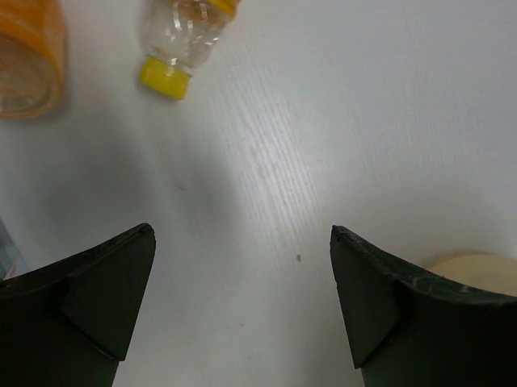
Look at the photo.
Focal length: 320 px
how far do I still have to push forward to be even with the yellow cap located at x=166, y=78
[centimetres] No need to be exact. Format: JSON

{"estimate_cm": 11}

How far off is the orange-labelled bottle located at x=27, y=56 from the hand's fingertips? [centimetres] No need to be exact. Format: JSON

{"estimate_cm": 14}

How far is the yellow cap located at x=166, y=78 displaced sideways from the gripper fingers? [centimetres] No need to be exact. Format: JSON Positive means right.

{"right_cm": -5}

